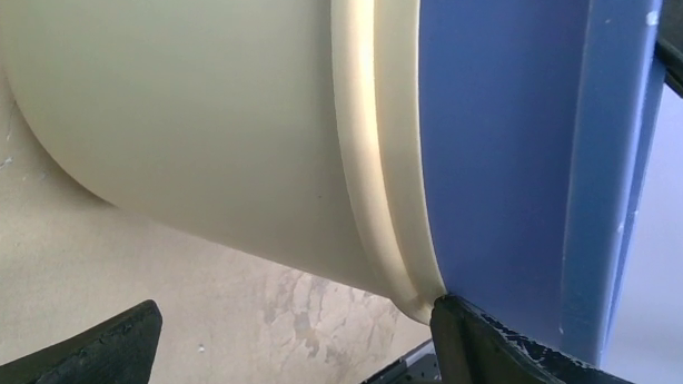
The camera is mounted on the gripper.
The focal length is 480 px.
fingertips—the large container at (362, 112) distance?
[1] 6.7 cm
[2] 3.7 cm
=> [1]
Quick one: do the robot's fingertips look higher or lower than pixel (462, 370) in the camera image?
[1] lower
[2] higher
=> [2]
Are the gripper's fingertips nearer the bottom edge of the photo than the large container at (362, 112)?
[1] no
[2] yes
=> [2]
